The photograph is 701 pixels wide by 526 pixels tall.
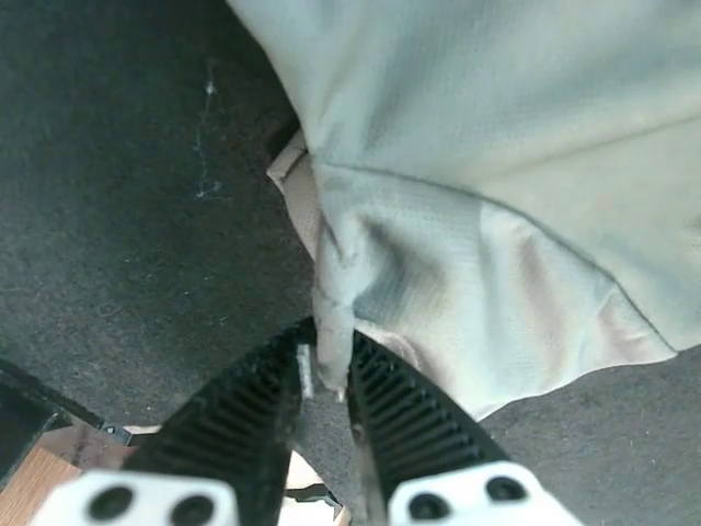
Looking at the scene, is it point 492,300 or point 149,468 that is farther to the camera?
point 492,300

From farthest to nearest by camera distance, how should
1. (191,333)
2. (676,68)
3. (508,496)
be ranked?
(191,333) → (676,68) → (508,496)

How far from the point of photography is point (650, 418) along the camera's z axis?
0.672ft

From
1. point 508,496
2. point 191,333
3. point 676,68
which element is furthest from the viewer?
point 191,333

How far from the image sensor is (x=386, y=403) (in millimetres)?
102

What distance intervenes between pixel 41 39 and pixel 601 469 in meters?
0.27

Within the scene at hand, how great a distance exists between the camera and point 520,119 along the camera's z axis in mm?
126

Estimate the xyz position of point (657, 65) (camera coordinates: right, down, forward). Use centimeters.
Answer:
(7.1, -4.9, 12.1)

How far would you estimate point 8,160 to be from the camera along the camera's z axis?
0.16 m

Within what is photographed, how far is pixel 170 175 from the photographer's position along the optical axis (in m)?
0.16

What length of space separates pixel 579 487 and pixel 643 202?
155mm

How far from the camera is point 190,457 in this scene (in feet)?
0.28

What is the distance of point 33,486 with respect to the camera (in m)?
0.24

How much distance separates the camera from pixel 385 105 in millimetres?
126

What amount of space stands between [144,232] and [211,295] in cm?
3.2

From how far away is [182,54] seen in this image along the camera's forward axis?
0.452ft

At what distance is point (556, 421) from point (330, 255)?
0.14m

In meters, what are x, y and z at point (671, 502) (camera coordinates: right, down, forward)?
(0.145, 0.114, 0.235)

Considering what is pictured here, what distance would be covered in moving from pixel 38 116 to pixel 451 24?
0.407ft

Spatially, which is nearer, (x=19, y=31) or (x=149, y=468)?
(x=149, y=468)

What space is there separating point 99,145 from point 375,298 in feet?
0.32

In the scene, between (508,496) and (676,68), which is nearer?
(508,496)

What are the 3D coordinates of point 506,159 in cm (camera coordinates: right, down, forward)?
(3.7, -2.7, 13.1)
